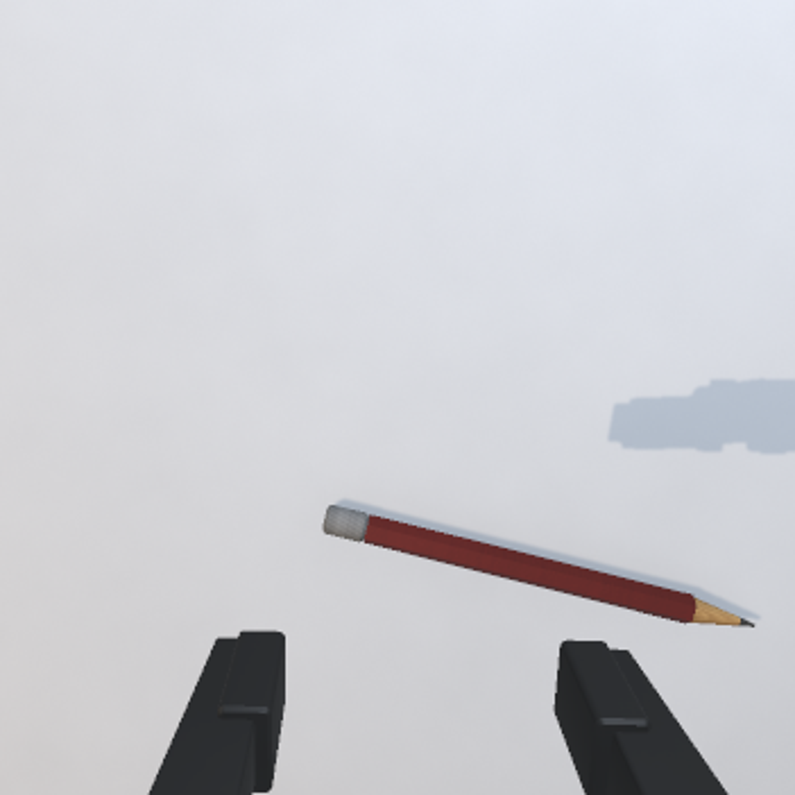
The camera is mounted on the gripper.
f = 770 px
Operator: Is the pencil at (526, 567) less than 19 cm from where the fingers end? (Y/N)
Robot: Y.
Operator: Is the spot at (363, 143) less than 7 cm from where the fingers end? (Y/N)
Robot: N.
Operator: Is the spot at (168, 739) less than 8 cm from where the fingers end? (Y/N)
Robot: N.
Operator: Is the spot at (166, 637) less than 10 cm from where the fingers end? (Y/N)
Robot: N.
